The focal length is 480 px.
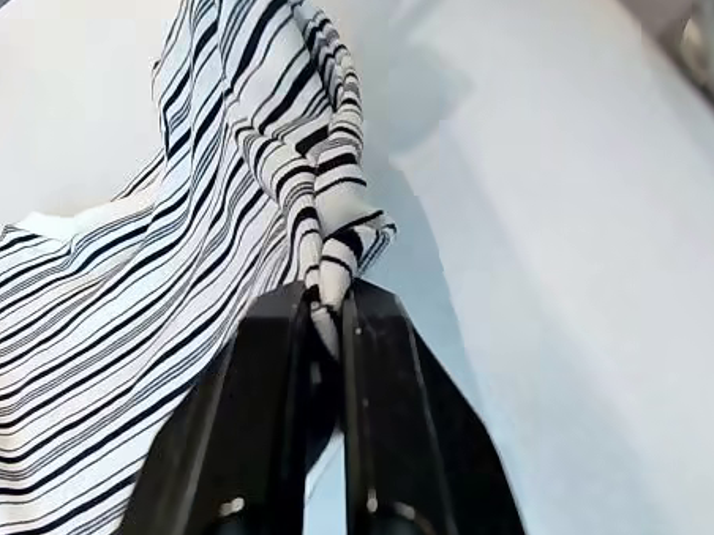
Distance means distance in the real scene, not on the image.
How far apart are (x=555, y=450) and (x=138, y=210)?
0.702ft

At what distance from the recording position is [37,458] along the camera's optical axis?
0.190 metres

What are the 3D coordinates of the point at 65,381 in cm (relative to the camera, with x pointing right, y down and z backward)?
(-13.0, 5.1, -20.9)

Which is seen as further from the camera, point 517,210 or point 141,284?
point 141,284

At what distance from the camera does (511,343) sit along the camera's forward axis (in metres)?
0.149

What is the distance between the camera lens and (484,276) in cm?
16.3

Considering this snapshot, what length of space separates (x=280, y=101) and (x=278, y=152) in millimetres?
19

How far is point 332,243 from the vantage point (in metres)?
0.090

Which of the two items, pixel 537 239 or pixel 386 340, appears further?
pixel 537 239

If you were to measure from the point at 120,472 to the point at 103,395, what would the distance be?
38mm

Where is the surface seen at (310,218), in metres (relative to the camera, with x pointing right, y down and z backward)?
(-0.010, -0.010, -0.100)

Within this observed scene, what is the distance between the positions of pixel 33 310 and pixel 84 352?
0.173 ft

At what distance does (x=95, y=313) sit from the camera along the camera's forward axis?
224 millimetres

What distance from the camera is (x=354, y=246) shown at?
0.091 metres

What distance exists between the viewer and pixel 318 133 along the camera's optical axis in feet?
0.462

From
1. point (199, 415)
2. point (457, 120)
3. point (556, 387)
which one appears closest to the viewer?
point (199, 415)

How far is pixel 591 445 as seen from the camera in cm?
12.9

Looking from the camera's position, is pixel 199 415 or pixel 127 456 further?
pixel 127 456

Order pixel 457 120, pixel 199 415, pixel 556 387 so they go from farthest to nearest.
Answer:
1. pixel 457 120
2. pixel 556 387
3. pixel 199 415

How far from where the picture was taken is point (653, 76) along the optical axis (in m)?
0.172

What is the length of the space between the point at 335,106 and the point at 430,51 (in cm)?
10.6

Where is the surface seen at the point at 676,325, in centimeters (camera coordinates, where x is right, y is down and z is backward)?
(8.9, 1.6, -13.6)

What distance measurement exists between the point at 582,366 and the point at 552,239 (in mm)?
43
